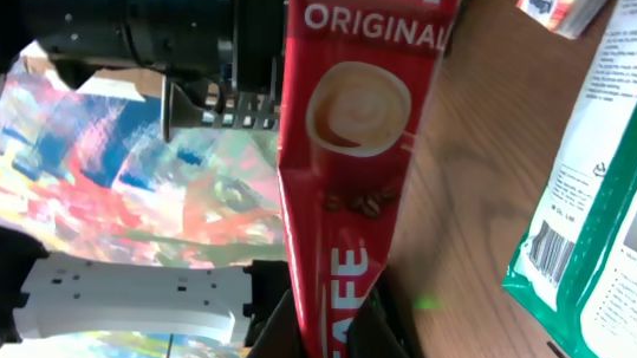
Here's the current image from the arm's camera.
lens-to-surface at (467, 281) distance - 33.2 cm
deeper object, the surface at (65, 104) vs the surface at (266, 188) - The surface at (266, 188)
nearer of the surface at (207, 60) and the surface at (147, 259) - The surface at (207, 60)
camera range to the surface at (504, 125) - 31.7 cm
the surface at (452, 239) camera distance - 36.1 cm
